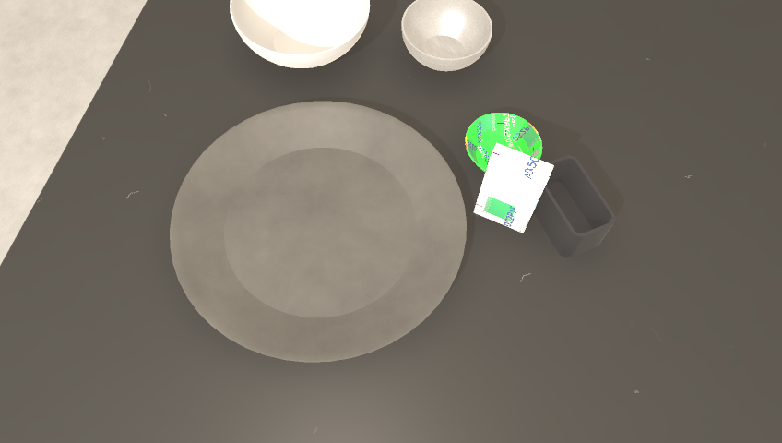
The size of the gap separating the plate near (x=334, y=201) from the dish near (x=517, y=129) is 2.1 cm.
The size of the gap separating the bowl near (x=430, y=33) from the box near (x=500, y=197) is 13.6 cm.
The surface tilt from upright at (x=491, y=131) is 32 degrees.
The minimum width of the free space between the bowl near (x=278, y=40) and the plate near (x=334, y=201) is 3.5 cm.
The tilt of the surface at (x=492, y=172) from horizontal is 90 degrees.
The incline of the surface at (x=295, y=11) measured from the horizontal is 39 degrees.
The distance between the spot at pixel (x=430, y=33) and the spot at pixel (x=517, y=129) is 15.1 cm.
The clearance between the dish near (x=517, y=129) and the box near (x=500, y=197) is 1.9 cm.
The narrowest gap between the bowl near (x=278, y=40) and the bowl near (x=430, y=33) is 3.4 cm.
